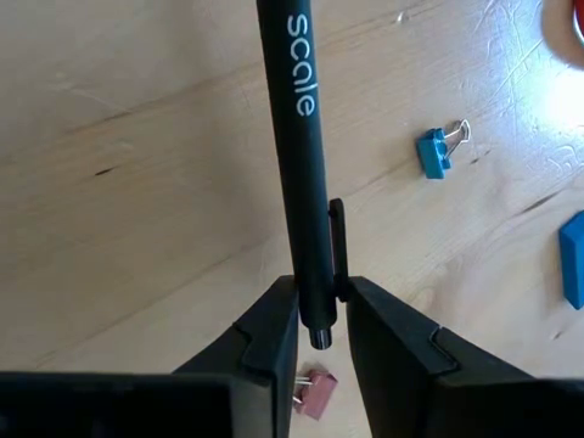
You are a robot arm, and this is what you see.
Q: the depth at the black pen at (292,134) (cm)? Reply in plain English.
A: Roughly 8.8 cm.
Q: the depth at the pink clip at (305,392) (cm)? Reply in plain English.
A: Around 14.9 cm.
Q: The blue clip at (437,149) is how far from the camera (cm)? Reply in plain English.
A: That's 15.2 cm.
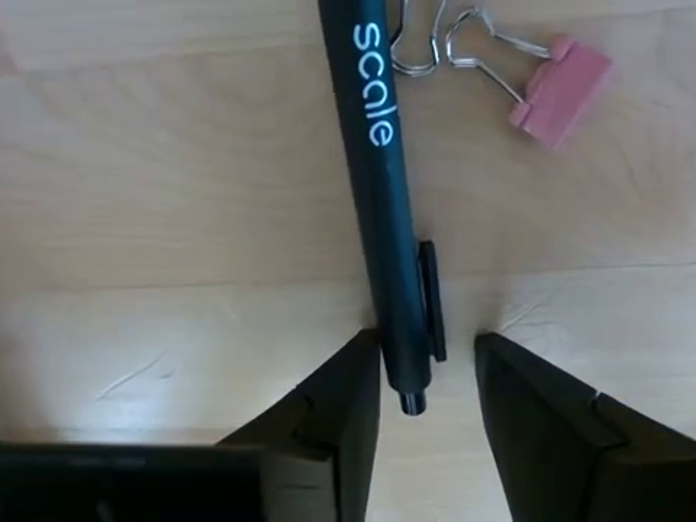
Q: the depth at the pink binder clip at (541,84) (cm)? Reply in plain English.
A: Roughly 7.8 cm.
Q: the depth at the black pen at (383,189) (cm)? Reply in plain English.
A: Around 8.3 cm.
Q: The spot at pixel (263,64) is how far from the camera (cm)? Reply in plain English.
A: That's 8.2 cm.
